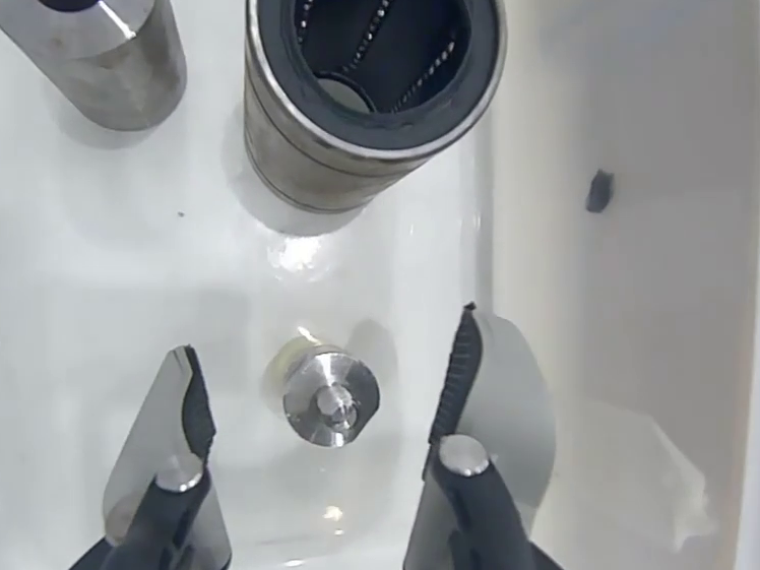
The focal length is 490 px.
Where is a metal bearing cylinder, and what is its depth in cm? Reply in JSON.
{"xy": [374, 8], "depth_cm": 10.5}
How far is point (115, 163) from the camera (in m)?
0.151
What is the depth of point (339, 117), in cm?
9.1
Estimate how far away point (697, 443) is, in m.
0.099
